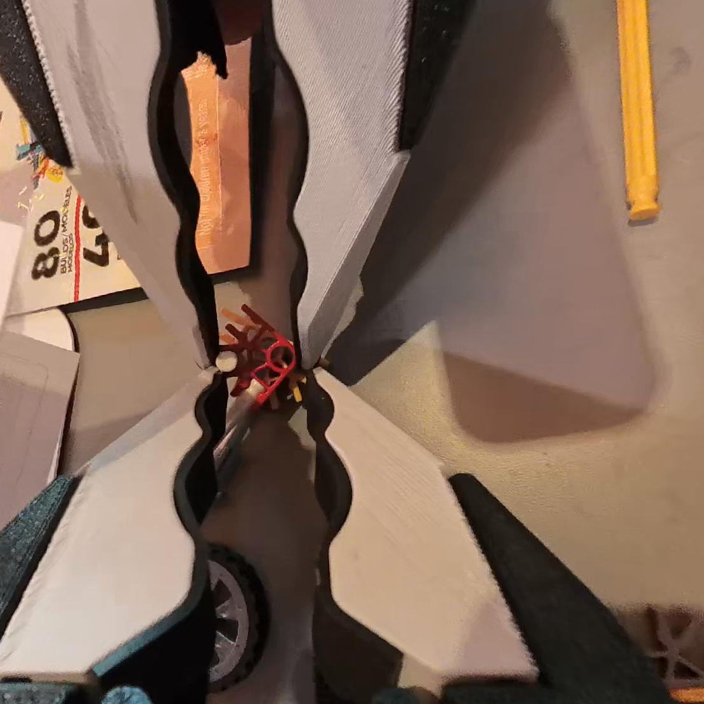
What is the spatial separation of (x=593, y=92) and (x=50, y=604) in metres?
0.174

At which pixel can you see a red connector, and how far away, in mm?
[264,361], 149 mm

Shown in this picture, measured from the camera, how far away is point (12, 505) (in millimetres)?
120

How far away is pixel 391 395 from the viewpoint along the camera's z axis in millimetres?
153

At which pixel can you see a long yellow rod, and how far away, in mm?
(635, 61), 152 mm

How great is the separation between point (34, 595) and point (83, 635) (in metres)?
0.011

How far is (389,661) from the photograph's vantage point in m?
0.061

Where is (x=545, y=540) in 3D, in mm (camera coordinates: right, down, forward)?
(46, 48, 130)

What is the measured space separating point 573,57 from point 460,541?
14.1 centimetres

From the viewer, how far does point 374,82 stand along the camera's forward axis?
0.104 m

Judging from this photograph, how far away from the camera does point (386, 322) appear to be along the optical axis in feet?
0.525

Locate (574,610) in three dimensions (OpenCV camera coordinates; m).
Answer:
(0.030, 0.036, 0.071)

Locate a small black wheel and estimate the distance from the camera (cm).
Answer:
(234,628), 14.4 cm

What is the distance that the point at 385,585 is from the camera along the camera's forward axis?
0.071 metres

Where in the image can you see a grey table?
(522, 505)

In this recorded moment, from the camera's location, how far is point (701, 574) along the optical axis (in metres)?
0.119

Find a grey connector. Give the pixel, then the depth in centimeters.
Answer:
(685,651), 11.3 centimeters

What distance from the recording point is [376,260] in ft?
0.547
